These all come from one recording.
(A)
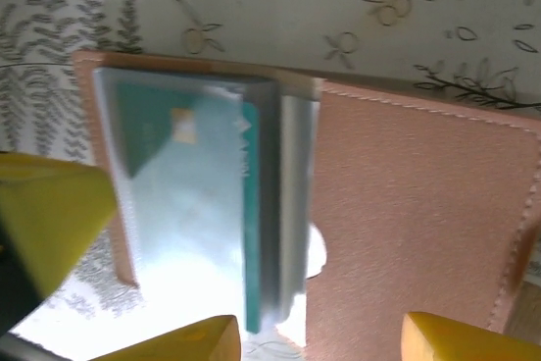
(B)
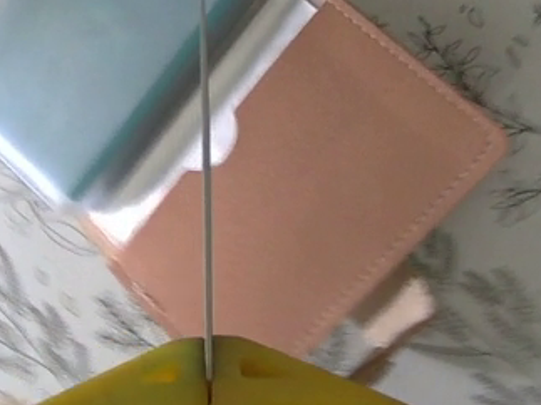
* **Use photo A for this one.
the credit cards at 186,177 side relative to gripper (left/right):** left
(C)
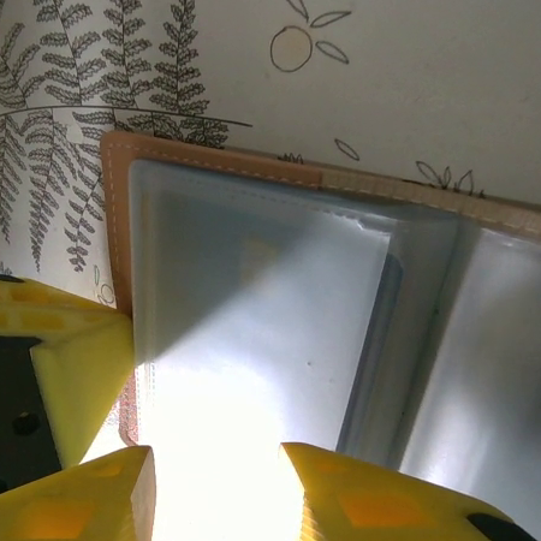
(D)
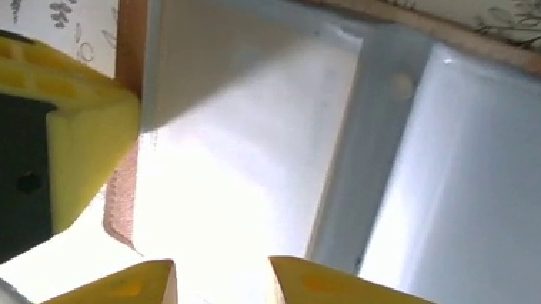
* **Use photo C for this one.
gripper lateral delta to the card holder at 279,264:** right by 0.01 meters
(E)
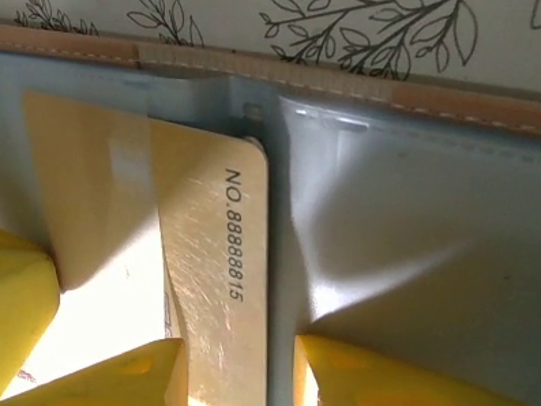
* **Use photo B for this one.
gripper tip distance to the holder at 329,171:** 0.09 meters
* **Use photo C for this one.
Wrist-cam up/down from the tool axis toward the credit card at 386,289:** up
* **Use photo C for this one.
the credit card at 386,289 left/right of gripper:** right
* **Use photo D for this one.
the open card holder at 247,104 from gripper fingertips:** 0.05 meters
